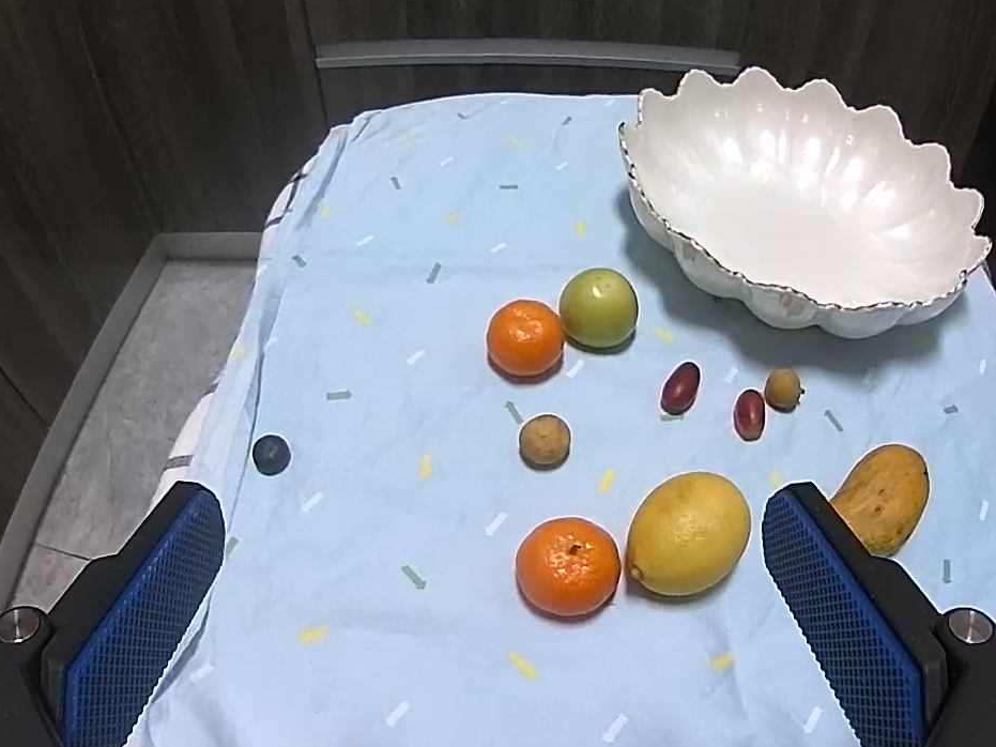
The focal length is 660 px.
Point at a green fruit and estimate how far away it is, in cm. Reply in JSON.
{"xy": [598, 304], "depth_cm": 37.6}
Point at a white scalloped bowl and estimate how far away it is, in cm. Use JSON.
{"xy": [795, 203], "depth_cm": 48.5}
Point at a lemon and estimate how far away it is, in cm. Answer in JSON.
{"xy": [688, 536], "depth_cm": 26.0}
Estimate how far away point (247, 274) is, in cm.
114.9
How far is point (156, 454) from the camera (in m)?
0.892
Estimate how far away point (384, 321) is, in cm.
41.1
